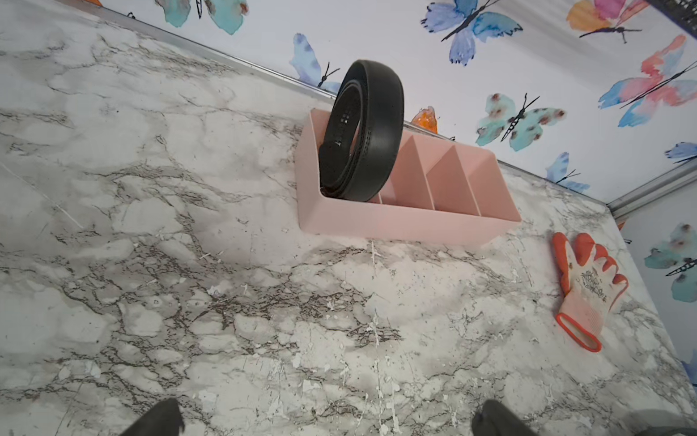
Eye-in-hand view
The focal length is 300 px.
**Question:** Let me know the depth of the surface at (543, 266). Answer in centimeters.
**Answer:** Roughly 50.2 centimeters.

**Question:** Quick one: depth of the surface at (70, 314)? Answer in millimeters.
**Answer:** Roughly 218 millimeters.

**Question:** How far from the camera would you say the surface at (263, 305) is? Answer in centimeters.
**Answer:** Roughly 28.7 centimeters.

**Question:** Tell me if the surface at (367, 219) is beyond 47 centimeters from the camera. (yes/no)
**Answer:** No.

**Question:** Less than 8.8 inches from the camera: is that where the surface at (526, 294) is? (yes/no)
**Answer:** No.

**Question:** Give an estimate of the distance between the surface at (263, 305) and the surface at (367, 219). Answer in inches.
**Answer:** Roughly 5.5 inches.

